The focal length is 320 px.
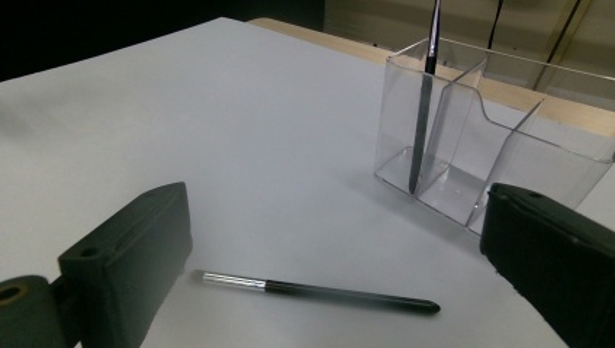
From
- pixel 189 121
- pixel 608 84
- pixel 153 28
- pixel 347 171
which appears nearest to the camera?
pixel 608 84

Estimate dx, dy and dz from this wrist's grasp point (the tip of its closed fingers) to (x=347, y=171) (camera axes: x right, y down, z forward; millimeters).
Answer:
(26, -8, 162)

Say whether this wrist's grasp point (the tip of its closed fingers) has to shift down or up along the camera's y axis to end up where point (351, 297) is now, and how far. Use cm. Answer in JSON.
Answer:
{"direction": "down", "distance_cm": 6.7}

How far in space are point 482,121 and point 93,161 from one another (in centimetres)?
32.7

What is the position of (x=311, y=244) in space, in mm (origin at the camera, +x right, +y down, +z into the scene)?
(3, 50, 220)

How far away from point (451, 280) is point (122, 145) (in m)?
0.316

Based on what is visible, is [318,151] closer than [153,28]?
Yes

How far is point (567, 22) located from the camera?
42.63 inches

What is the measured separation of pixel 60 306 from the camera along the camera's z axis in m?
0.052

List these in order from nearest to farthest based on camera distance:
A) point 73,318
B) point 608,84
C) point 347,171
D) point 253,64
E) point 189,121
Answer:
point 73,318, point 608,84, point 347,171, point 189,121, point 253,64

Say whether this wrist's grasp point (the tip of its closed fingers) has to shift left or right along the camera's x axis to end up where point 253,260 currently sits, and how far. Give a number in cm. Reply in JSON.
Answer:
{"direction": "left", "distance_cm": 4.5}

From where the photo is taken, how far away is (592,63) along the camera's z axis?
110.4 cm

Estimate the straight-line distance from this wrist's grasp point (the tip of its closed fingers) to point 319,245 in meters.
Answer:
0.115

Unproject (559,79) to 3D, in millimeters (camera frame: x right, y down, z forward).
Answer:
(150, -56, 186)

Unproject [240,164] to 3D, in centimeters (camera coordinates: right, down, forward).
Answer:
(-6.1, -0.8, 28.7)

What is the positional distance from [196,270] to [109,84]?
34.2 centimetres

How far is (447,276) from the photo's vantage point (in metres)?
0.197

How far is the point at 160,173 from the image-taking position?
282mm

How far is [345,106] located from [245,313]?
246 millimetres

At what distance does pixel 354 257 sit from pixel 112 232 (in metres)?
0.170

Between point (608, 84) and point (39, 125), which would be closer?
point (608, 84)

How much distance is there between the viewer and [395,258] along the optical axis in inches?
8.18

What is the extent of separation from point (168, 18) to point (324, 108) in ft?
2.422

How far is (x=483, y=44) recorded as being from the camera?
1.274 meters

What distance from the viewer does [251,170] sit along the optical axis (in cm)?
28.1

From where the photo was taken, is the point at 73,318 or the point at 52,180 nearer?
the point at 73,318

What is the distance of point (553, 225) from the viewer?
0.227ft
